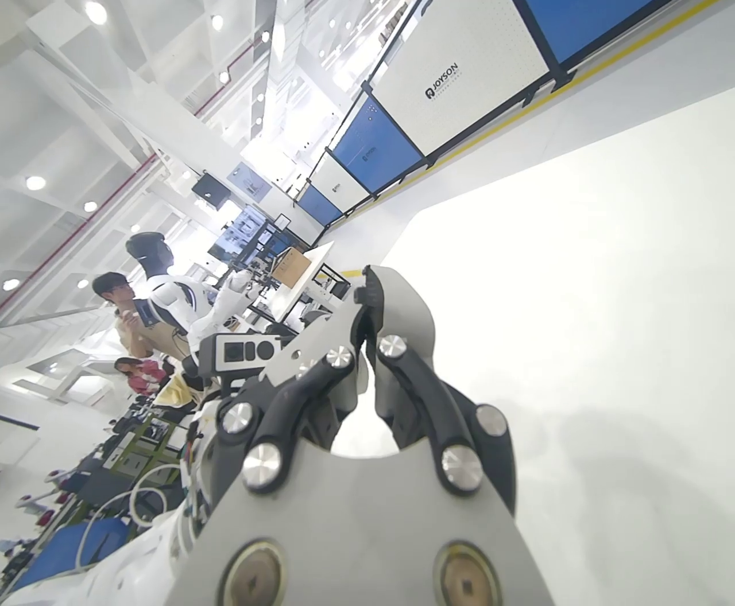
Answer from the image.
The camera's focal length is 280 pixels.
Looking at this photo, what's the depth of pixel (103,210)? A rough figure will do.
About 416 centimetres
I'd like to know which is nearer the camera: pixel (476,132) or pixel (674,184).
Pixel (674,184)
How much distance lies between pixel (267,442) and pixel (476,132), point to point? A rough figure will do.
About 295 centimetres
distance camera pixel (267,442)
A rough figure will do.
About 6 centimetres
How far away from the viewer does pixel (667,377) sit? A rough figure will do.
About 17 centimetres
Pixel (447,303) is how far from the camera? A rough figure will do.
About 38 centimetres
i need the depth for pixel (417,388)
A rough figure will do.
About 8 centimetres
